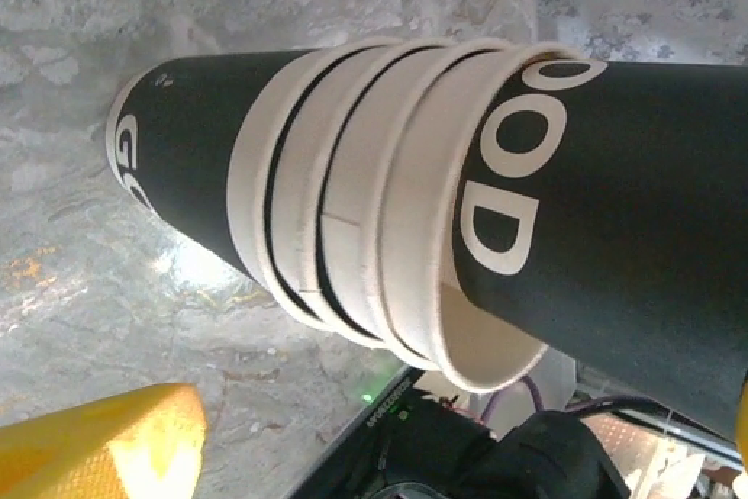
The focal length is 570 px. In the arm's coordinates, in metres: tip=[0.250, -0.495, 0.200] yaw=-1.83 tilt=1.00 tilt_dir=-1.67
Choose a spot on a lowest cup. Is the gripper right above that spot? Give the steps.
Lowest cup: pixel (192, 183)
Going straight down, the gripper lands at: (19, 216)
Gap right in the picture ~ 0.019 m
Gap up in the picture ~ 0.017 m
Picture right, in the arm's axes = (cos(yaw), sin(yaw)) = (cos(-1.83), sin(-1.83)) = (-0.256, -0.967)
Picture up, in the arm's axes = (-sin(yaw), cos(yaw)) = (0.967, -0.256)
Move = gap right * picture right + gap up * picture up = 0.019 * (-0.256, -0.967) + 0.017 * (0.967, -0.256) = (0.012, -0.023) m
New position = tip + move = (0.250, -0.495) + (0.012, -0.023) = (0.262, -0.518) m
Length of the move = sqrt(0.012**2 + (-0.023)**2) = 0.026 m
Lined up (within 0.02 m)? 0.026 >= 0.02, so no
